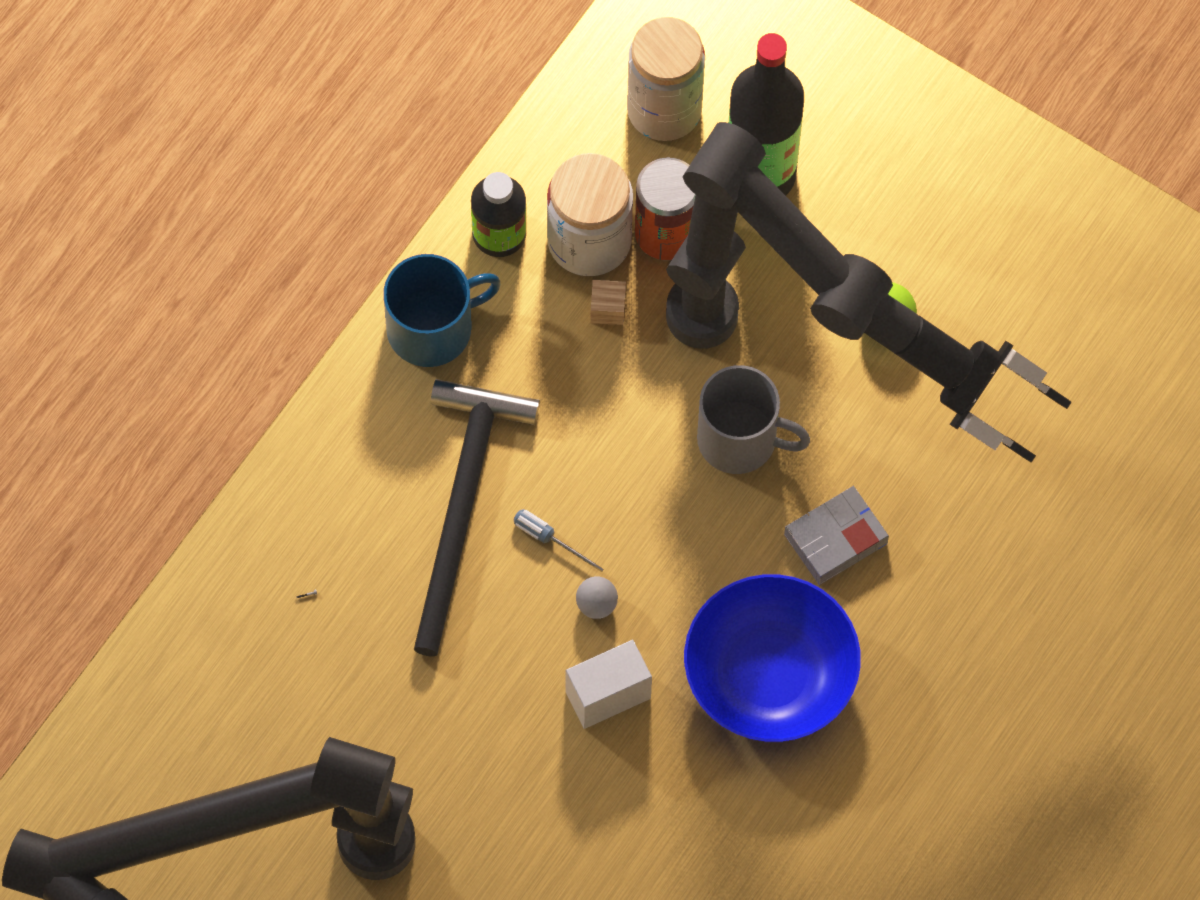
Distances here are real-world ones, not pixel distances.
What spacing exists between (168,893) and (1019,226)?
1138mm

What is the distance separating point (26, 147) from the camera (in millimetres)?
5865

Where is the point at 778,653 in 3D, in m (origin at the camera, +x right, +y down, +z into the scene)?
(0.181, 0.207, 4.947)

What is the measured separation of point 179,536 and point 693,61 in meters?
1.012

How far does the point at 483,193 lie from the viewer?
5.024 metres

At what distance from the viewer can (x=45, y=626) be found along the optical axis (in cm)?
564.2

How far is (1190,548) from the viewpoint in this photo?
196.71 inches

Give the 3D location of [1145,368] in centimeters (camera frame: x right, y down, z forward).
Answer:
(56.8, -8.5, 506.9)

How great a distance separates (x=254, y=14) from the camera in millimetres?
5932

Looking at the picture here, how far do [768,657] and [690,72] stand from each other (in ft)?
2.006

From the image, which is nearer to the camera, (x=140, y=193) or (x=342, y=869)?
(x=342, y=869)

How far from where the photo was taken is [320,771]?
14.881 feet

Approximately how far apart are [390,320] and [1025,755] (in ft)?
2.579

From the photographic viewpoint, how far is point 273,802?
4.570 m

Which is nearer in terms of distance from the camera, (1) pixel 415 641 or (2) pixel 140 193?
(1) pixel 415 641

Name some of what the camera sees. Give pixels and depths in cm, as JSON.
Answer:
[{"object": "hammer", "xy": [463, 492], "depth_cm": 498.6}, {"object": "can", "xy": [663, 208], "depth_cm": 499.8}]

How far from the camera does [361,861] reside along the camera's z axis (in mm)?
4831
